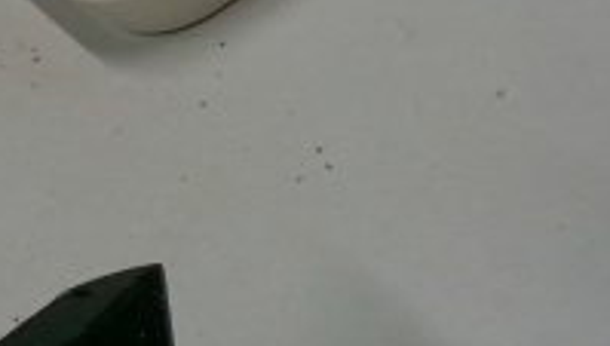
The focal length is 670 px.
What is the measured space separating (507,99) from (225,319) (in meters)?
0.079

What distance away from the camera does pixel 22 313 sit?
0.155 metres

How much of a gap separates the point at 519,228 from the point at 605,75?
4.6 cm

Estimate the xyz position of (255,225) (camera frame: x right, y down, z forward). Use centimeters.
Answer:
(-1.0, 1.2, 15.1)

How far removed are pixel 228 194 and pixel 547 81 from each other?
0.257 feet

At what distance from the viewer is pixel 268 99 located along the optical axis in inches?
6.96

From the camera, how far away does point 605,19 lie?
0.156 metres

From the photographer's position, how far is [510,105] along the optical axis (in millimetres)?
149

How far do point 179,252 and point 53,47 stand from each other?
0.100 meters

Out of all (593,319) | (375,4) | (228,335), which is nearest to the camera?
(593,319)

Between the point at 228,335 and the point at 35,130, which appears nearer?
the point at 228,335

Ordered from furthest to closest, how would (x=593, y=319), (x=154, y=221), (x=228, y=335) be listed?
1. (x=154, y=221)
2. (x=228, y=335)
3. (x=593, y=319)

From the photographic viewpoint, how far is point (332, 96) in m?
0.170

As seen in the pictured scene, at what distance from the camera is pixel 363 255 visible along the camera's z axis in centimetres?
13.6

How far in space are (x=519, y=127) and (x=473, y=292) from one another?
0.140 feet

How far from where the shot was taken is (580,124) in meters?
0.139

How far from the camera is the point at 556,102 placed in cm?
14.5

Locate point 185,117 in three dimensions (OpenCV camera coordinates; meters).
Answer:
(-0.029, -0.014, 0.182)

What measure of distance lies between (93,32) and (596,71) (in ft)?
0.491

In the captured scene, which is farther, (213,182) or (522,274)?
(213,182)

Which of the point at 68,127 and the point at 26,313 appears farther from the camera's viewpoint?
the point at 68,127

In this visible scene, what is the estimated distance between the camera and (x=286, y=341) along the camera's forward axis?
130mm

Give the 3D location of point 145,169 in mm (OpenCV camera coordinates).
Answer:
(-38, 0, 174)
